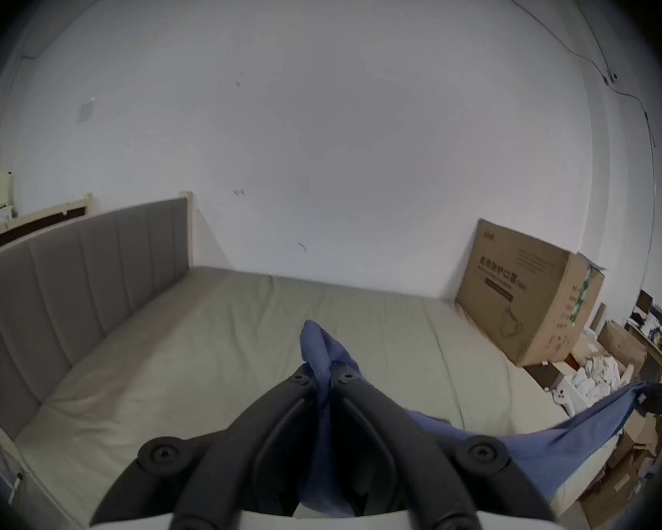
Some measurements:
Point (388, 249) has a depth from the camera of 111 centimetres.
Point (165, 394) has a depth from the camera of 36 centimetres.
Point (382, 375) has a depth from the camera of 57 centimetres.
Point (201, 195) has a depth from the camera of 96 centimetres.
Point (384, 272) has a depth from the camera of 114 centimetres.
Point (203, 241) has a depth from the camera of 104 centimetres.
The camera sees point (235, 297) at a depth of 83 centimetres.
